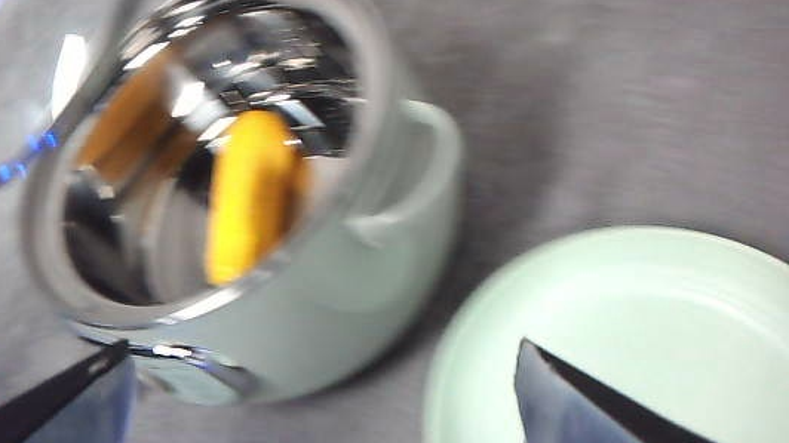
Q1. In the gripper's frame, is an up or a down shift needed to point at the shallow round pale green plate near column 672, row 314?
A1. down

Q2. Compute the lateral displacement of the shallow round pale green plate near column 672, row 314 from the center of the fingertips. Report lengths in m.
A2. right by 0.173m

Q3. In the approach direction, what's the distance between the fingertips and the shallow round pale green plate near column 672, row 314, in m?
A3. 0.181m

